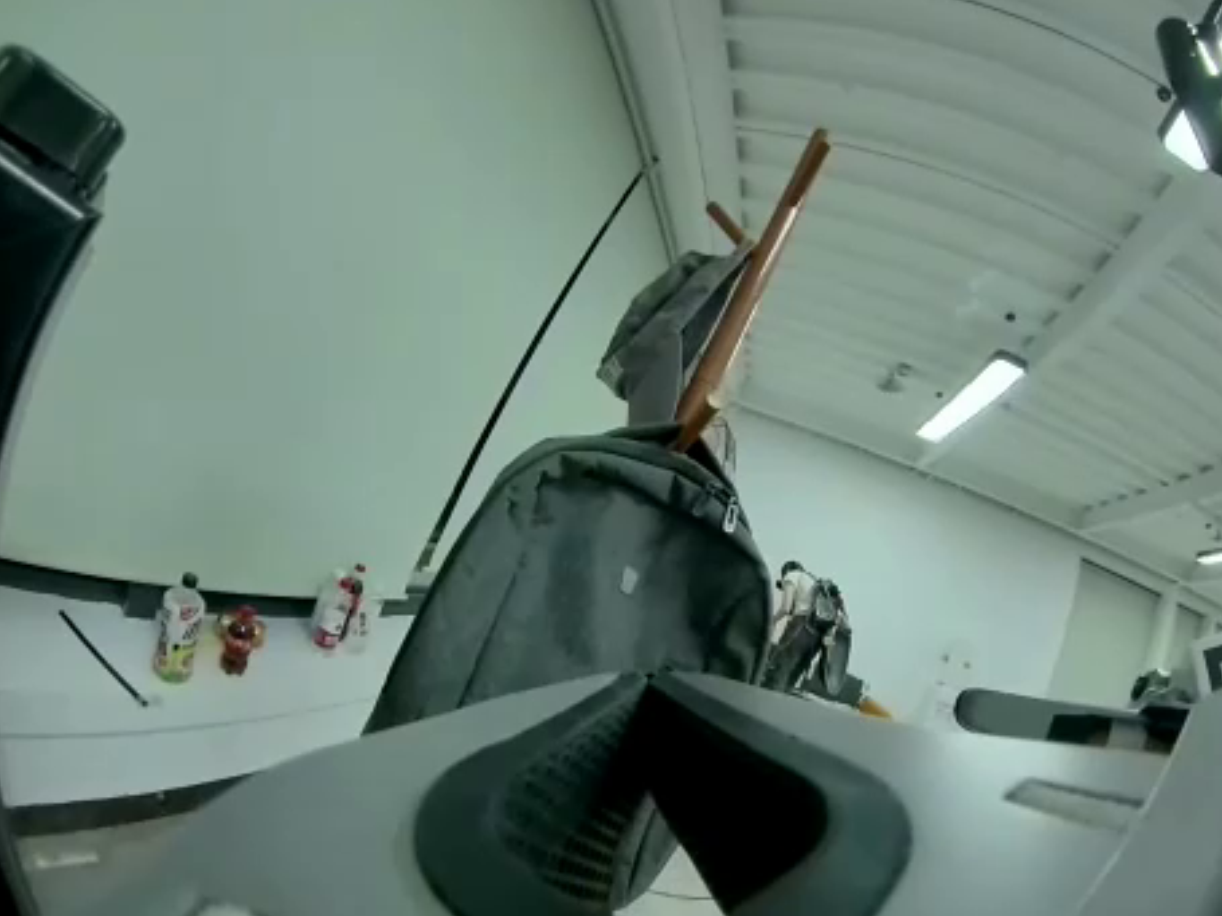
- How much is the width of the grey garment near <662, 339>?
A. 5.3 centimetres
B. 1.6 centimetres
C. 9.4 centimetres
D. 2.9 centimetres
- C. 9.4 centimetres
- What depth would a depth sensor at the camera report for the grey garment near <662, 339>?
A. 78.6 centimetres
B. 10.8 centimetres
C. 40.5 centimetres
D. 20.9 centimetres
- C. 40.5 centimetres
